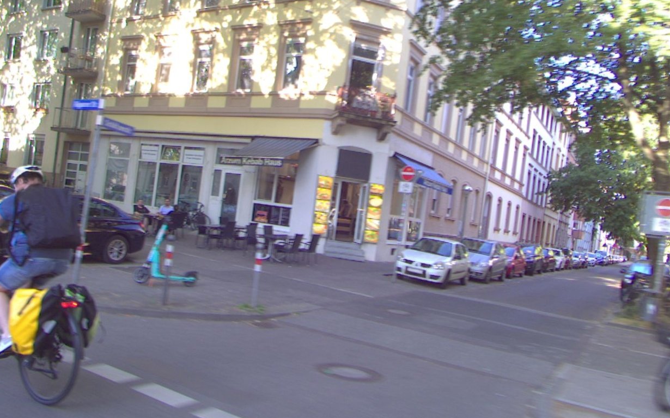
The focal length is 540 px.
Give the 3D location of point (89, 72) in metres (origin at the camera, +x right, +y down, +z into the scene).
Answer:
(-12.11, -6.48, 26.24)

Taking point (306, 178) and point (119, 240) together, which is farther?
point (306, 178)

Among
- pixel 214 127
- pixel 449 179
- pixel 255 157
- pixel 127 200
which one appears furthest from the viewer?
pixel 449 179

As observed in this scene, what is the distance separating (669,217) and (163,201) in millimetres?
19026

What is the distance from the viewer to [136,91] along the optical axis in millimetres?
25074

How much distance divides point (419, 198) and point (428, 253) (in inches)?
313

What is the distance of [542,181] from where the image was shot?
48.5 m

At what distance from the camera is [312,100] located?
20.0m

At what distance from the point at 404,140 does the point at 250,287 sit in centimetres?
1254

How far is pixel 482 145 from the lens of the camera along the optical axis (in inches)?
1259

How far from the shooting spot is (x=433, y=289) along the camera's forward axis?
1599cm

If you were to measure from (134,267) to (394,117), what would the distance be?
12.2m

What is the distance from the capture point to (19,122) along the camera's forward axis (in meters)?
29.9

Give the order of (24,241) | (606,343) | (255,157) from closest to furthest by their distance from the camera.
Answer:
(24,241), (606,343), (255,157)

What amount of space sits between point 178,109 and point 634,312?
61.4ft

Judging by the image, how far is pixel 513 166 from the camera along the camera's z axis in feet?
128

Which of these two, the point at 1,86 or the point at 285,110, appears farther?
the point at 1,86

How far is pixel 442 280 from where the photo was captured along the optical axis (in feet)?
52.3

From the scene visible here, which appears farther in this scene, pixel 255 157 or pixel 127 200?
pixel 127 200

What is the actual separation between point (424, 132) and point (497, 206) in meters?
14.3

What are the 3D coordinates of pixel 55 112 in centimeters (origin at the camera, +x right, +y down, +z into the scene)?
(-1484, -494, 2820)

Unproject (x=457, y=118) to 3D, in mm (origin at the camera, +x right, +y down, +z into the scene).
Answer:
(6042, -4283, 26898)

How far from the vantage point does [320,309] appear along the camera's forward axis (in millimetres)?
9580
